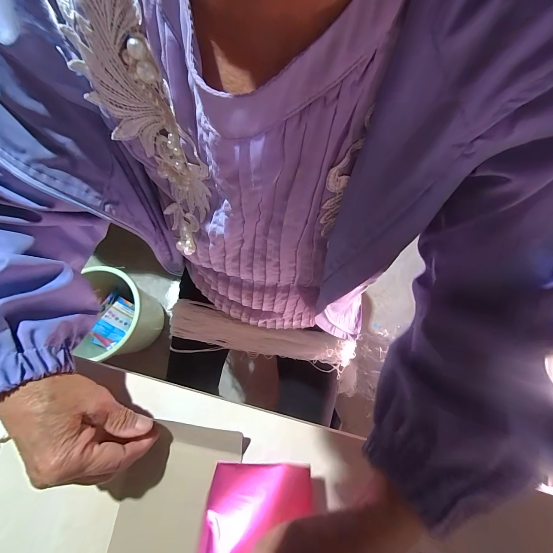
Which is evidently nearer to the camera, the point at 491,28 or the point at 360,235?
the point at 491,28

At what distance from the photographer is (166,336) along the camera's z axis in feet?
3.727

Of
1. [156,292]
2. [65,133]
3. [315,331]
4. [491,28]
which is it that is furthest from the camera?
[156,292]

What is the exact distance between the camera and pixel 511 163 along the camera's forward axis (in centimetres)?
15.5

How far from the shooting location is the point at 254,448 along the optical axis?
10.82 inches

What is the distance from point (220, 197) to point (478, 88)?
0.566ft

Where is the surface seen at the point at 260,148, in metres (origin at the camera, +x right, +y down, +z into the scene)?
(-0.010, -0.079, 0.161)

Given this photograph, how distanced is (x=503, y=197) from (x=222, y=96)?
18.3cm

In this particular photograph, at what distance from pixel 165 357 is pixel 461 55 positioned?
4.033 feet

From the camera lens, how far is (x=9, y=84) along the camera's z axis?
7.54 inches

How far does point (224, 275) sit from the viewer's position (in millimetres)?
353

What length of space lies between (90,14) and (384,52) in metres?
0.161

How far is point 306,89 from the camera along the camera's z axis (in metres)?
0.138

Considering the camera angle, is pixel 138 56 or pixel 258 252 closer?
pixel 138 56

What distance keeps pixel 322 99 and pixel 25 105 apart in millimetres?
229

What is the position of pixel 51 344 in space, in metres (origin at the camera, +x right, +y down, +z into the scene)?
(-0.198, 0.060, 0.228)

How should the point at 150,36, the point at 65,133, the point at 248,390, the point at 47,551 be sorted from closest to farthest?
the point at 150,36
the point at 65,133
the point at 47,551
the point at 248,390

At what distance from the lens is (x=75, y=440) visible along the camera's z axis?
20.8cm

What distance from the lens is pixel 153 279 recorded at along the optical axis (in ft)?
3.870

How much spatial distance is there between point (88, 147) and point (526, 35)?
0.293 metres

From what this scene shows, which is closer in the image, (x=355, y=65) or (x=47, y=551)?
(x=355, y=65)

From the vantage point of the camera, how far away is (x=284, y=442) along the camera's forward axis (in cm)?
27.6

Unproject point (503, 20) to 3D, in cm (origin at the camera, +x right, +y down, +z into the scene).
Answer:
(9.7, -10.9, 11.1)
